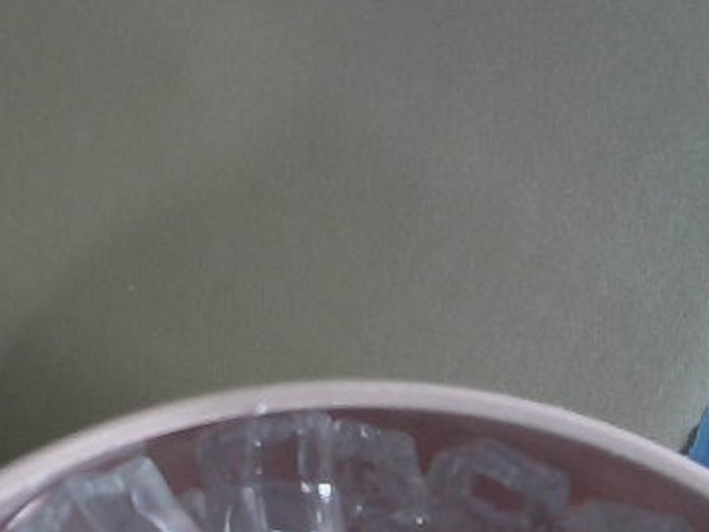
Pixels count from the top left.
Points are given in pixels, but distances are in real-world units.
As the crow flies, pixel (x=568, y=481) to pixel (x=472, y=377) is 6 centimeters.
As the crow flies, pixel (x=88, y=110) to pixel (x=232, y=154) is 4 centimeters.
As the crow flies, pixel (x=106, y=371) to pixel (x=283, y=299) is 5 centimeters.
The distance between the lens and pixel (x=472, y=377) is 23 centimeters.
